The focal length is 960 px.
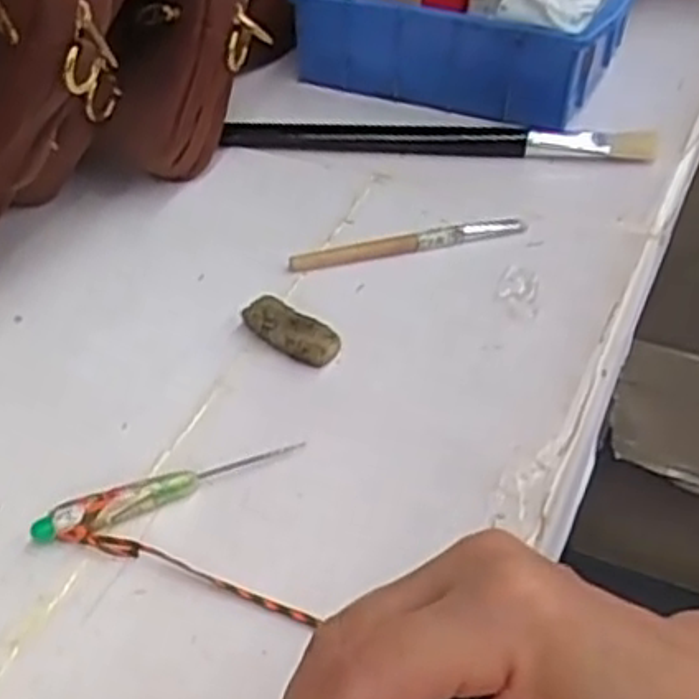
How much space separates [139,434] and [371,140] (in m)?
0.264

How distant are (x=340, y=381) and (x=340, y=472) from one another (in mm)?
54

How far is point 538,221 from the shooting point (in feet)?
1.769

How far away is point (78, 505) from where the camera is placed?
1.222ft

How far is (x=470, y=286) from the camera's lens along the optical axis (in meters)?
0.501

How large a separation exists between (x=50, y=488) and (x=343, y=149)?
0.979 feet

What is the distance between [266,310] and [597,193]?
0.707ft

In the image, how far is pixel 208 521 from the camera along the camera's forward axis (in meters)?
0.384

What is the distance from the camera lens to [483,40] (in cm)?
60.1

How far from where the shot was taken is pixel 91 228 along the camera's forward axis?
1.767 feet

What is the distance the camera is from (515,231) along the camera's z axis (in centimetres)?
53.3

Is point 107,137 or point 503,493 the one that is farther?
point 107,137

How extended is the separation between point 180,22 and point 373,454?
27.6 centimetres

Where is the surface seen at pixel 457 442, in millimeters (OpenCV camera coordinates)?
(46, 42, 420)

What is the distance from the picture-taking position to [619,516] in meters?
1.268

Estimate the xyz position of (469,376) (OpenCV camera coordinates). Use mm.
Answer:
(55, 14, 453)

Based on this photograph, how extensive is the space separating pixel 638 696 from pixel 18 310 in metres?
0.374

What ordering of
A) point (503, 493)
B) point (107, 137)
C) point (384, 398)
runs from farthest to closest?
point (107, 137) > point (384, 398) > point (503, 493)

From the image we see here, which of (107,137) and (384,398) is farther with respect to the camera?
(107,137)

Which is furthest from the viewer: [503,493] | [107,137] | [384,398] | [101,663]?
[107,137]

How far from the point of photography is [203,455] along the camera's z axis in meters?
0.410

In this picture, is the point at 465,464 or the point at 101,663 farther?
the point at 465,464

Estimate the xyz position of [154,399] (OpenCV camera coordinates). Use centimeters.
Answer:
(-9.3, 2.4, 44.4)
